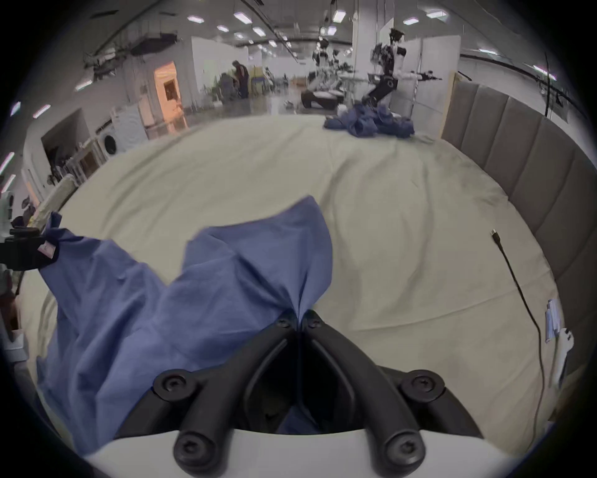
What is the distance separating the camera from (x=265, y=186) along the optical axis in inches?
9.46

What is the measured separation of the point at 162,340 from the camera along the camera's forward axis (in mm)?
97

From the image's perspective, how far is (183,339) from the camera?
0.10m

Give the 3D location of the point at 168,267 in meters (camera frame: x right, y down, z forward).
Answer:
(-0.134, 0.029, 0.150)

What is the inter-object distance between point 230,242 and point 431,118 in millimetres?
2937

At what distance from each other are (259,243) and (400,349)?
0.488 feet

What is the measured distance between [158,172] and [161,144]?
12.60 inches

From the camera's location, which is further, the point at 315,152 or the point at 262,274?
the point at 315,152

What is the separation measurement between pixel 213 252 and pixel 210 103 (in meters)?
7.18

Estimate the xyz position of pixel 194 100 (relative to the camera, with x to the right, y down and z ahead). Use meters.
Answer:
(-3.816, -5.116, 4.438)

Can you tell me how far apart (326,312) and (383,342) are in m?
0.05

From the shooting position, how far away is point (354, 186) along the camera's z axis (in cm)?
24.5

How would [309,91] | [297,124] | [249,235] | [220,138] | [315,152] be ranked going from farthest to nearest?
[309,91], [297,124], [220,138], [315,152], [249,235]

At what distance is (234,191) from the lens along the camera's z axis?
0.765ft

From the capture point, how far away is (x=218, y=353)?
0.332ft

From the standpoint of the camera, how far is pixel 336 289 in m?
0.14

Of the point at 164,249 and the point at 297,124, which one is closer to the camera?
the point at 164,249

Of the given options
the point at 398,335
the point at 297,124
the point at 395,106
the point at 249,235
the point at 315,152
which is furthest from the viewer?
the point at 395,106

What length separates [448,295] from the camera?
0.13 meters

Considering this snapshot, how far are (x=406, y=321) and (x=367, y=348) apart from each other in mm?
42

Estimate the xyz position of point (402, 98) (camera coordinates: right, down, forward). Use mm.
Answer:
(1938, -2612, 2219)

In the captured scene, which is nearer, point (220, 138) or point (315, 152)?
point (315, 152)

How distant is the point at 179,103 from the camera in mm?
4547
